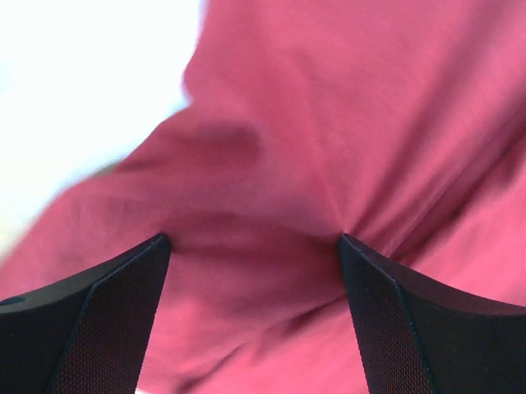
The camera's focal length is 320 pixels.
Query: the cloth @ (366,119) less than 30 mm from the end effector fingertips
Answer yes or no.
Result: No.
